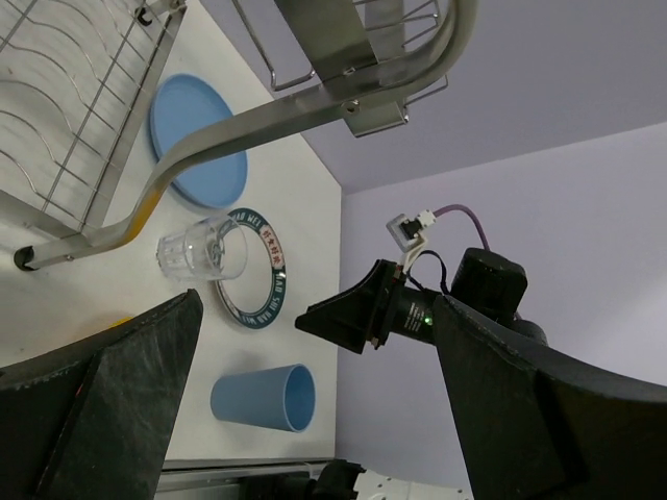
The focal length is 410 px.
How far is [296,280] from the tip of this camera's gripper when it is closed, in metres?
0.699

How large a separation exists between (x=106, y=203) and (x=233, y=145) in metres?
0.241

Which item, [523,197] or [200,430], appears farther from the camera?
[523,197]

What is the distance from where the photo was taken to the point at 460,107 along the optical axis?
894 mm

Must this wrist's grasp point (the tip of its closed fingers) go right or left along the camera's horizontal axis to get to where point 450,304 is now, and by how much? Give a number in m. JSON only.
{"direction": "right", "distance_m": 0.044}

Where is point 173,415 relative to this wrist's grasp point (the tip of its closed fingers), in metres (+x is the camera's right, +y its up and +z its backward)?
(-0.043, -0.033, 0.024)

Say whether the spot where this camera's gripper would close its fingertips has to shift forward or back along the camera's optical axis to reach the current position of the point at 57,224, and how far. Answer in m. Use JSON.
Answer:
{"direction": "forward", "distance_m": 0.210}

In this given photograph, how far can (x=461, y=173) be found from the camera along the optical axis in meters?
1.087

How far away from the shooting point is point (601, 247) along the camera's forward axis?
0.874 meters

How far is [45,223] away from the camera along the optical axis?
0.362m

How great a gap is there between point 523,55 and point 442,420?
751 mm

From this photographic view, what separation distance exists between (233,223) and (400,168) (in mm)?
664

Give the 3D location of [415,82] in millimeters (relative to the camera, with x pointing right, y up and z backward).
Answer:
(36, 74, -176)

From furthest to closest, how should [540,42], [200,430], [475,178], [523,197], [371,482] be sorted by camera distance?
[475,178]
[523,197]
[540,42]
[371,482]
[200,430]

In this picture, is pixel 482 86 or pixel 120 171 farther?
pixel 482 86

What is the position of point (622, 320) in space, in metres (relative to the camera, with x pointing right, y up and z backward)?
(0.581, -0.135, -0.805)

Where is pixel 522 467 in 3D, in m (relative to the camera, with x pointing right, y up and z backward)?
(0.038, -0.042, -0.080)

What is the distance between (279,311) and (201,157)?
20.62 inches

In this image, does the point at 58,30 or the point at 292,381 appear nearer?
the point at 58,30

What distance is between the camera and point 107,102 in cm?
48.6

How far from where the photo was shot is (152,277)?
0.510 metres

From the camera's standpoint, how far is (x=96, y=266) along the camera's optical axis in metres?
0.443

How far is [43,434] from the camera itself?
0.228 feet

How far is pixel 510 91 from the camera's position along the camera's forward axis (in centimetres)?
84.9

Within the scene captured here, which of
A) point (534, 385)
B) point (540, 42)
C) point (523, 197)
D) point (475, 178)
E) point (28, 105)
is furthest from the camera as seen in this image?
point (475, 178)

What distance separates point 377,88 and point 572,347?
32.91 inches

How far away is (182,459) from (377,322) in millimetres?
308
